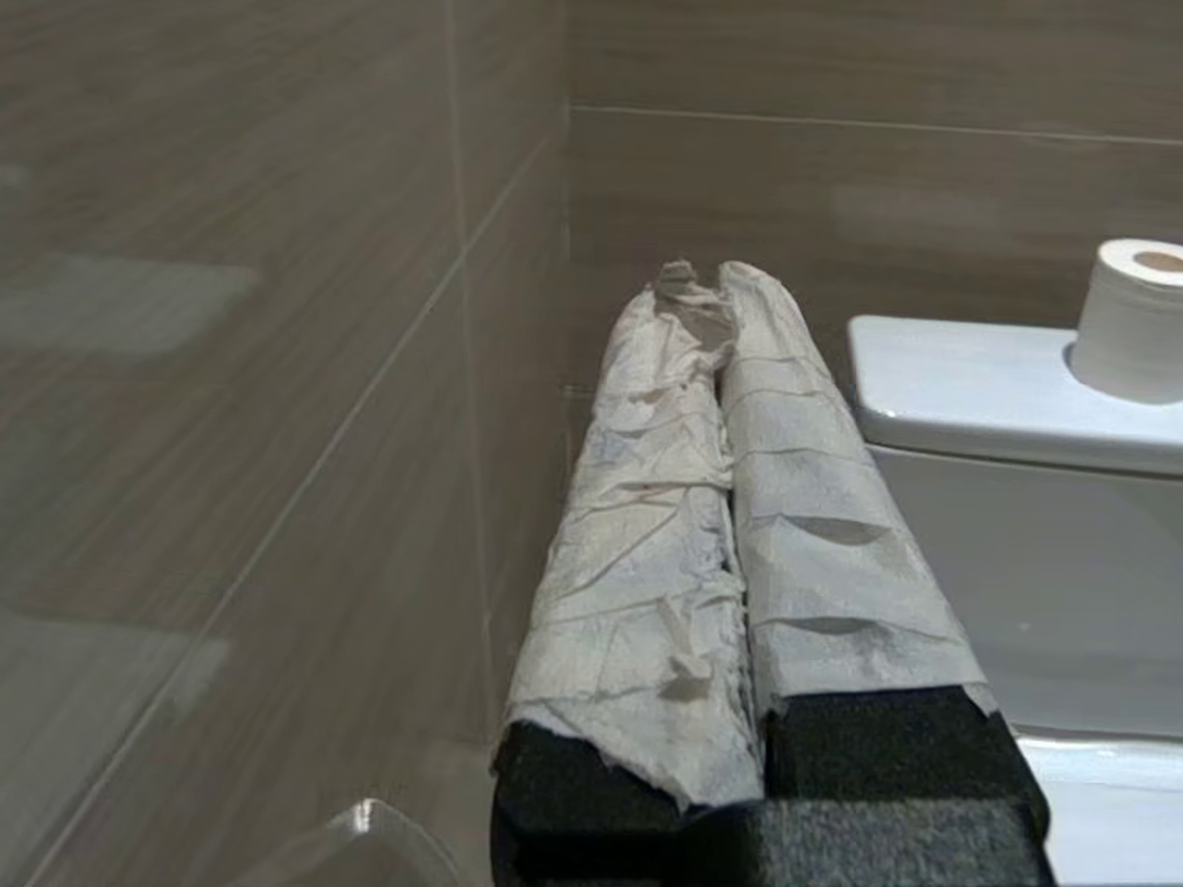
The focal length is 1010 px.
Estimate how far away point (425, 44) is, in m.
0.508
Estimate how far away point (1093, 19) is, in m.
0.808
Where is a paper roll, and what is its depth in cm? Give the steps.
Position in the image: (1149, 326)
Edges: (1135, 399), (1173, 245)
Span in pixels = √((1173 - 1135)² + (399 - 245)²) = 159 px
Physical span ≈ 11.5 cm
Depth = focal length × physical span / span in pixels = 1010 × 11.5 / 159 = 73.1 cm
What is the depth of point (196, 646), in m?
0.336
